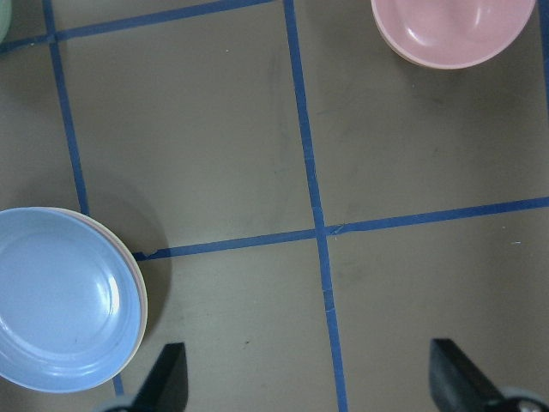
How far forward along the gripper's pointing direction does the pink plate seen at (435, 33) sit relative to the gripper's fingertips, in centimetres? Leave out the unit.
24.0

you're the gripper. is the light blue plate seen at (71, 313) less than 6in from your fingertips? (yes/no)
No

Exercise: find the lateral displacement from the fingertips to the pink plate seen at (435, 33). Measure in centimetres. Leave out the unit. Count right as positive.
13.7

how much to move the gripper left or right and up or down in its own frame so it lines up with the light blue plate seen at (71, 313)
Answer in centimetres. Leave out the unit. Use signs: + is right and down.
-23.8, 8.7

